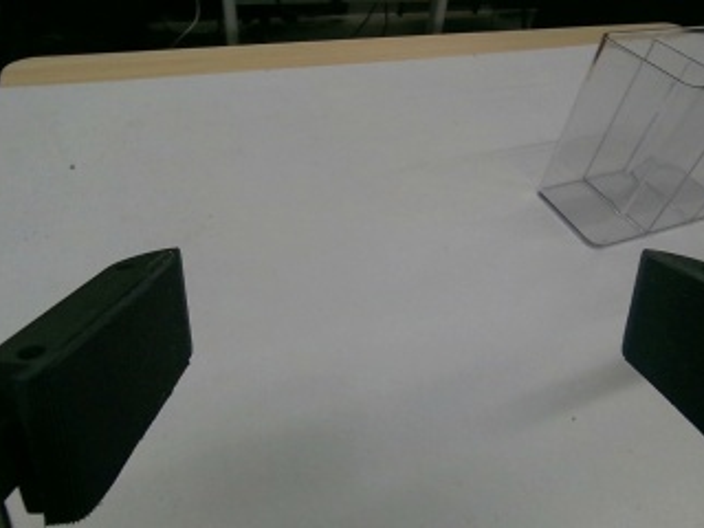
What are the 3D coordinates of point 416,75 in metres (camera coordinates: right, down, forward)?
(0.057, -0.164, 0.414)

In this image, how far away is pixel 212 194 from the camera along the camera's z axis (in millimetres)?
288

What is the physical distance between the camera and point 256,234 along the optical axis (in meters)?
0.267

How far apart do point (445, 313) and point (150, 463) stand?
0.143m

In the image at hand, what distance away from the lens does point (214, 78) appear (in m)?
0.385

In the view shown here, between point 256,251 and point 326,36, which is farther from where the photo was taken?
point 326,36

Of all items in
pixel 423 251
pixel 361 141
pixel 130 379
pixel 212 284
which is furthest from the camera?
pixel 361 141

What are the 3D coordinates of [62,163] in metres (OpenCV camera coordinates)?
(-0.175, -0.061, 0.298)

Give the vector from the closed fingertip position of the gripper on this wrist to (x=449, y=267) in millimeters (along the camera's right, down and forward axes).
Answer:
(38, -6, 147)

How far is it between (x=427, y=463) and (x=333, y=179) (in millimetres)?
183

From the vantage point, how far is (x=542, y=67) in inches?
17.64

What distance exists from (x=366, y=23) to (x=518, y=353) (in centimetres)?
216.2

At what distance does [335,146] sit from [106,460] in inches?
11.16

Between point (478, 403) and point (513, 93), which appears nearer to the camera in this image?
point (478, 403)

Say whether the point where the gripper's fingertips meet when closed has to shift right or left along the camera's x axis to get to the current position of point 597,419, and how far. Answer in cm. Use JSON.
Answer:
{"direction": "right", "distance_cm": 9.2}

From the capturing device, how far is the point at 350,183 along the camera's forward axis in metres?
0.305

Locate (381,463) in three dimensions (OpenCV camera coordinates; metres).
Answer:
(0.012, 0.078, 0.185)

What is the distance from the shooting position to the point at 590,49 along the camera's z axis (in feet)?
1.605

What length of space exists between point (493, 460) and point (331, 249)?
5.25 inches

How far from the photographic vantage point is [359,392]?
20.6 centimetres

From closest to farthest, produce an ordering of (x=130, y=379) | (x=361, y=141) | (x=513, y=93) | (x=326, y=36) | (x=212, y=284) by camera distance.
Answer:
(x=130, y=379) → (x=212, y=284) → (x=361, y=141) → (x=513, y=93) → (x=326, y=36)

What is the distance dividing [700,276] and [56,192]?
1.009ft

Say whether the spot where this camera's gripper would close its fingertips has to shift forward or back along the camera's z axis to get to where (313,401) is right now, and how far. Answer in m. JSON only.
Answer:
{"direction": "forward", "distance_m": 0.089}

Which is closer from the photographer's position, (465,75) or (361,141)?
(361,141)

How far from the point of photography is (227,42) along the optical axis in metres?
1.604

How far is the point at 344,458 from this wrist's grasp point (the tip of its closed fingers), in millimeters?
102

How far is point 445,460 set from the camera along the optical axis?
18.8cm
